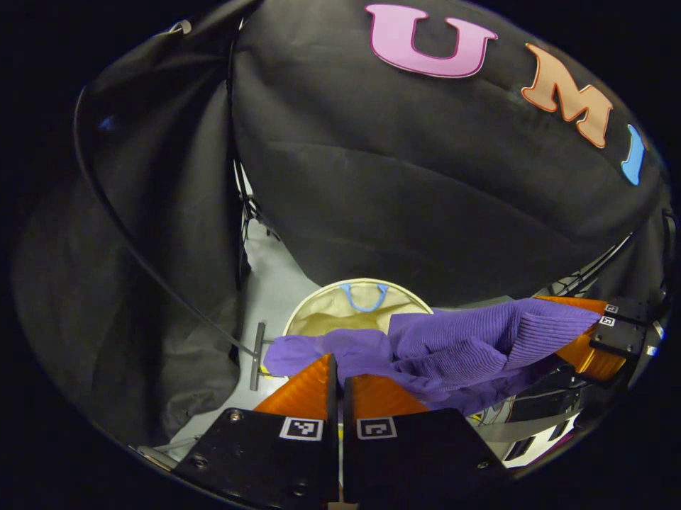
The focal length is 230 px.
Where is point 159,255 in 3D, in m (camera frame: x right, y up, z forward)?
(-0.359, 0.001, 0.348)

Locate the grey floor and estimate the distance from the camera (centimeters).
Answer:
(267,283), 66.3 centimeters

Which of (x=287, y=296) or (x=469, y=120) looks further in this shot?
(x=287, y=296)

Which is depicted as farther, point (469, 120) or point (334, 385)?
point (469, 120)

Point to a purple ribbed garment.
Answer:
(455, 340)

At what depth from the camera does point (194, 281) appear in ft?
1.524

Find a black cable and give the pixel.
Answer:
(123, 232)

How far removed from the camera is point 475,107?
0.269 meters

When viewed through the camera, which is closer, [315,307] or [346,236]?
[315,307]

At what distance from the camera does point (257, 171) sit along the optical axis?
1.453 feet

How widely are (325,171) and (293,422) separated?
0.445 meters

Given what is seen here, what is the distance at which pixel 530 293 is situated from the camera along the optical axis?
55.0cm

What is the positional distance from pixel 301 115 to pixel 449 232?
0.426 m

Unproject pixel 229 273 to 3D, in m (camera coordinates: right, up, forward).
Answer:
(-0.306, -0.058, 0.571)

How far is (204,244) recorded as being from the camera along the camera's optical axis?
45.9cm

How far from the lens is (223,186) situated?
442mm

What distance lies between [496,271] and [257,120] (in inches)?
29.52

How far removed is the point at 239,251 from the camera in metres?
0.583

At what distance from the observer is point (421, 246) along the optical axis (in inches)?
20.46

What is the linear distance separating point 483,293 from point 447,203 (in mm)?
412

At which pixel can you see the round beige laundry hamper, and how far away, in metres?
[342, 312], 0.404 metres
